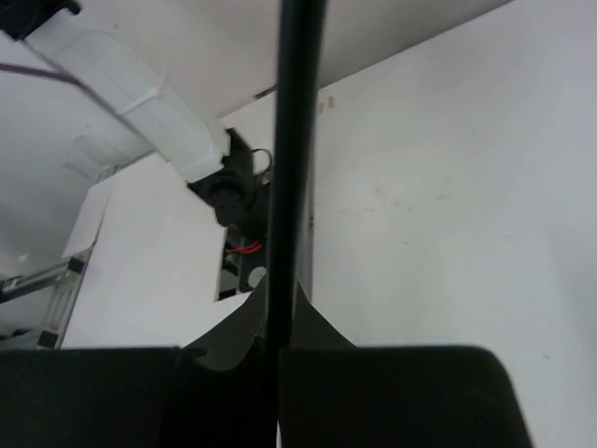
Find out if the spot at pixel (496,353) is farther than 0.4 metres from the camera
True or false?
false
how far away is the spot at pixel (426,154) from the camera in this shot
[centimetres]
about 46.4 centimetres
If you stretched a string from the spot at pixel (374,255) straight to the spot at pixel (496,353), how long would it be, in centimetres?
about 15.6 centimetres
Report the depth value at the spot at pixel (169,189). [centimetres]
about 74.5 centimetres
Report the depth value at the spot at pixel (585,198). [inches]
about 13.6 inches
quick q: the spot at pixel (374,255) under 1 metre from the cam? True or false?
true
